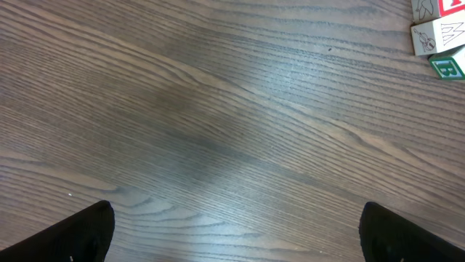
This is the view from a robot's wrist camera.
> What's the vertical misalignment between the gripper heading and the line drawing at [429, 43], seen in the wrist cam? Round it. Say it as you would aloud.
five centimetres up
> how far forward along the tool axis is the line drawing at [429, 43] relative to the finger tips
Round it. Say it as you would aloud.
seventeen centimetres
